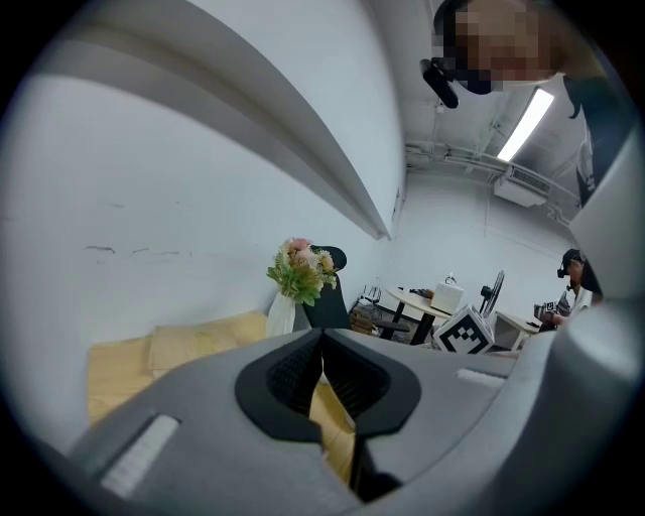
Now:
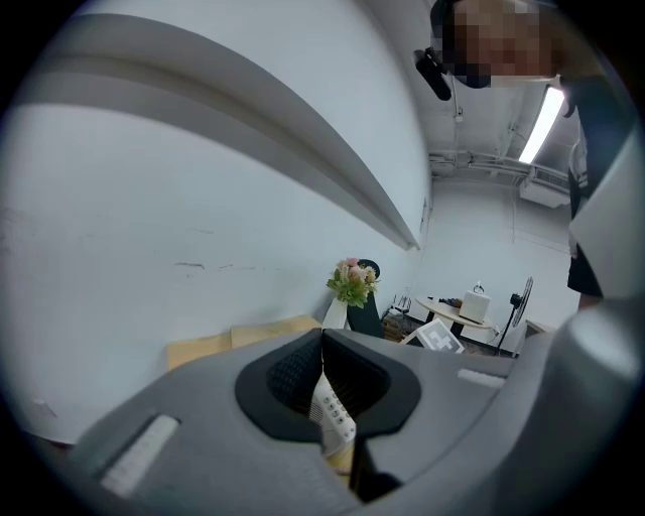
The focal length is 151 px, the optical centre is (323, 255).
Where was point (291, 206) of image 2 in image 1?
[229, 173]
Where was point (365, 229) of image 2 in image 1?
[330, 212]
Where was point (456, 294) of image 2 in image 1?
[426, 285]
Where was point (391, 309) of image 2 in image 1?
[361, 300]
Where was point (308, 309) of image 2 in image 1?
[259, 306]
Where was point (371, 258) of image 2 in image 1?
[338, 245]
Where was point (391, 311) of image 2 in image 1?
[361, 302]
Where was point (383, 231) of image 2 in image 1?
[352, 216]
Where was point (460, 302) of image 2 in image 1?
[431, 293]
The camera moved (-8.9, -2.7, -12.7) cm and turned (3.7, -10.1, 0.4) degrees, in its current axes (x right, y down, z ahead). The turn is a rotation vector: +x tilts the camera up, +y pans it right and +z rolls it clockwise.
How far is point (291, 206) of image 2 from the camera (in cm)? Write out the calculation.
In image 1: (229, 173)
Lens distortion: too large to triangulate
Estimated depth ≈ 56.6 cm
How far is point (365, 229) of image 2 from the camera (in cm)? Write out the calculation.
In image 1: (330, 212)
Lens distortion: small
With the camera's turn undone = (330, 212) rotated by (-3.7, 10.1, -0.4) degrees = (357, 221)
Shift in x = 357 - 365 = -8 px, too small to triangulate
Estimated depth ≈ 106.4 cm
